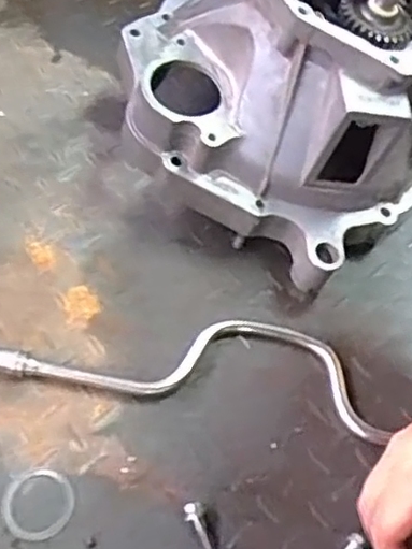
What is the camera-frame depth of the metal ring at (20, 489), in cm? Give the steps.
Opposite edges: (0, 506), (75, 505)
Actual size across the line of sight ≈ 5.5 cm
Size in the image = √((75 − 0)² + (506 − 505)²) = 75 px
Focal length ≈ 700 px
Depth = focal length × actual size / size in the image = 700 × 5.5 / 75 = 51.3 cm
